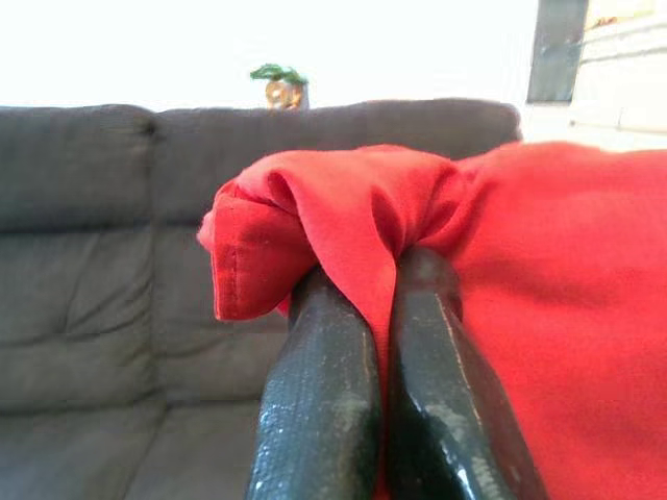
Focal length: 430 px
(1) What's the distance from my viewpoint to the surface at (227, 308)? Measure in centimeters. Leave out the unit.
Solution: 8.4
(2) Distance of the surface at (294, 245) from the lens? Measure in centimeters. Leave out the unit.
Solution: 7.9
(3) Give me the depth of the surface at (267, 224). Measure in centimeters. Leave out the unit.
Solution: 7.8
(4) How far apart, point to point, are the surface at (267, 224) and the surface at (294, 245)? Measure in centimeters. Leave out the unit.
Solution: 0.6
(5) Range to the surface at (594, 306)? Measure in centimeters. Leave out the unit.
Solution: 8.8
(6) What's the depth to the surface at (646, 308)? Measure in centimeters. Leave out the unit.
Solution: 8.5
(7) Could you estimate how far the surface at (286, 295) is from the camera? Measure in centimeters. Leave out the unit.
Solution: 8.7
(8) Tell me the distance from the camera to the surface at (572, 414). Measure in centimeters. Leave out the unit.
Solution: 8.2
